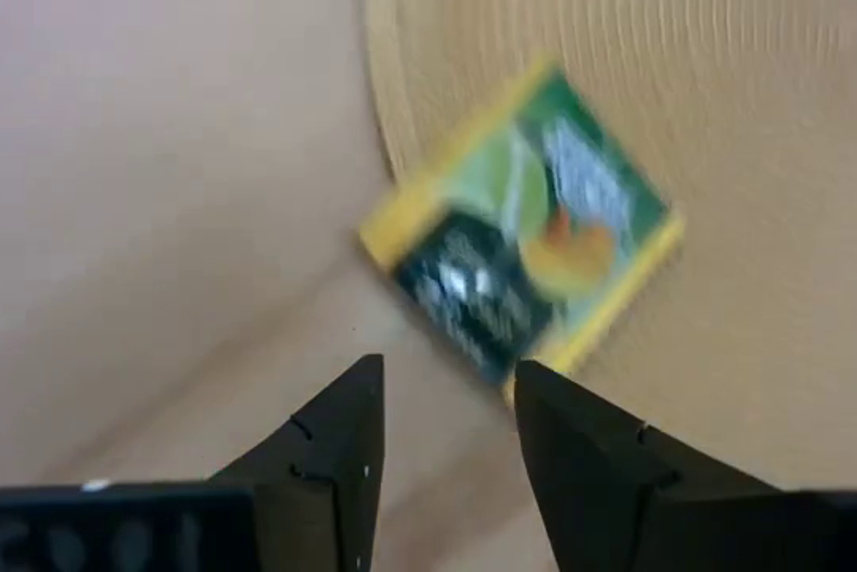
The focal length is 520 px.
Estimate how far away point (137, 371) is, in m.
0.114
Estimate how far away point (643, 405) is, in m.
0.150
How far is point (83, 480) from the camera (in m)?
0.110
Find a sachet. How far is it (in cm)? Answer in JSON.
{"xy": [521, 226], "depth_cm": 13.2}
